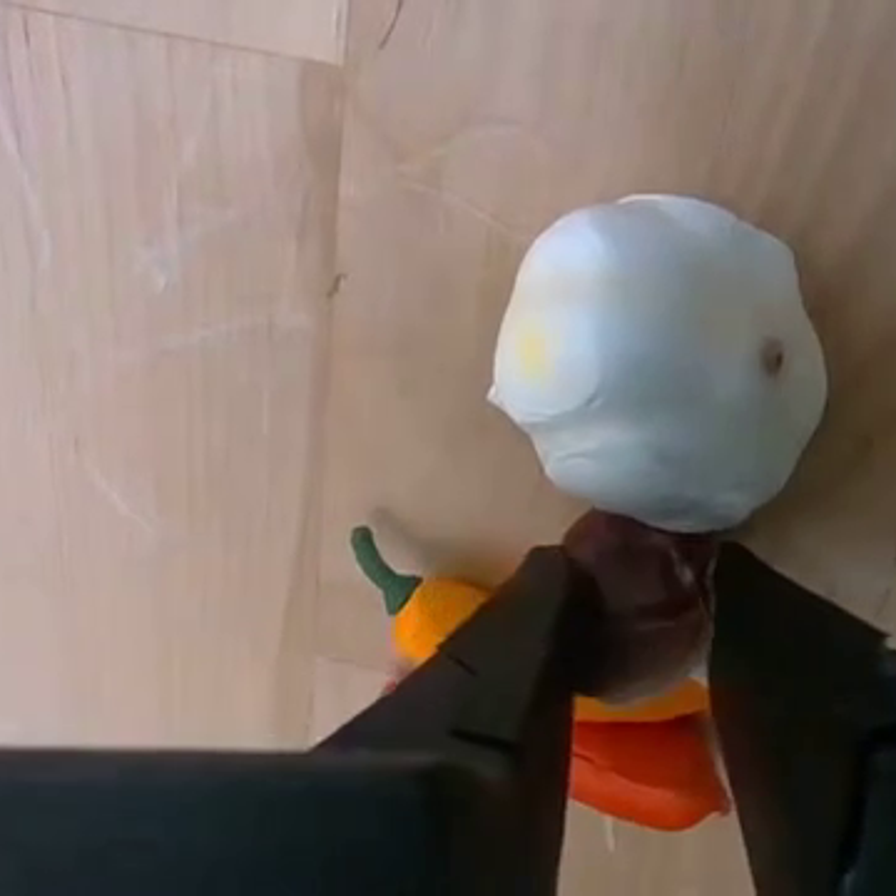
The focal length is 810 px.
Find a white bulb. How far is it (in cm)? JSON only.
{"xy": [658, 352], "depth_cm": 7.4}
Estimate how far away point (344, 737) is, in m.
0.060
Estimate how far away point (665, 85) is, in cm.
9.2
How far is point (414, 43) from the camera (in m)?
0.095
